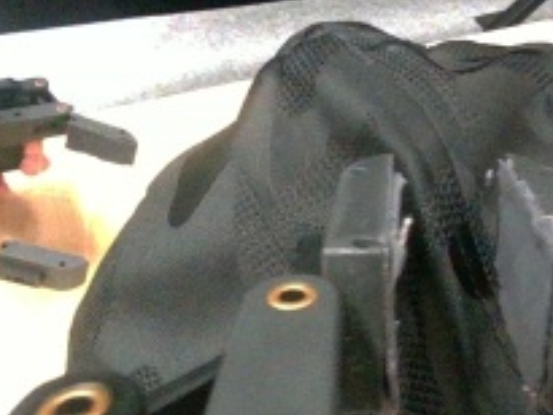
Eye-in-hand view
larger camera distance pixel (155,25) or pixel (6,362):
Pixel (155,25).
farther from lens, pixel (31,322) or pixel (219,25):
Pixel (219,25).
extra depth of pixel (57,6) over pixel (44,335):
2.9 feet.
measured depth of pixel (392,6):
4.7 feet.
d(pixel (31,322), pixel (155,25)):
3.5 feet.
